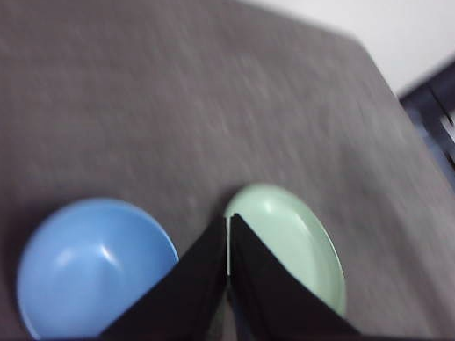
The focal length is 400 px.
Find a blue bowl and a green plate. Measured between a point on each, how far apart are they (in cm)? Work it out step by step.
Blue bowl: at (100, 252), depth ~ 38.6 cm
Green plate: at (276, 214), depth ~ 55.8 cm
Difference in the image plane ~ 19.0 cm
Depth difference = 55.8 - 38.6 = 17.2 cm
Distance = sqrt(difference in the image plane**2 + depth difference**2) = sqrt(19.0**2 + 17.2**2) = 25.6 cm
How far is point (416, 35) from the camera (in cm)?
126.9
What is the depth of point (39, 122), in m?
0.429
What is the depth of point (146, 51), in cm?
59.6
